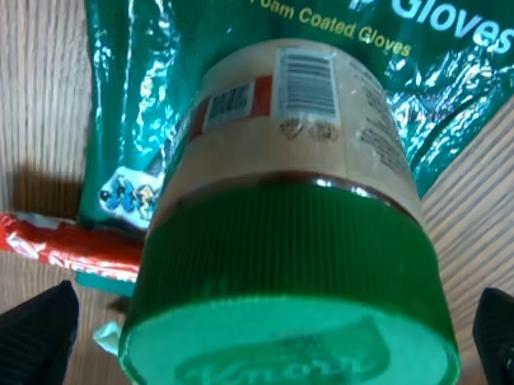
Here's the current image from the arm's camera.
(1) Of the green-lidded jar located at (289, 295) and the glossy green glove packet located at (448, 3), is the green-lidded jar located at (289, 295) the one that isn't nearer the camera?
Solution: no
(2) Consider two statements: the glossy green glove packet located at (448, 3) is to the right of the green-lidded jar located at (289, 295), and the glossy green glove packet located at (448, 3) is to the left of the green-lidded jar located at (289, 295). Which statement fails, the first claim or the second claim?
Solution: the second claim
(3) If the glossy green glove packet located at (448, 3) and the green-lidded jar located at (289, 295) were packed in a box in reverse order from how the photo shows them, which side would the green-lidded jar located at (289, 295) be on, left or right?
Solution: right
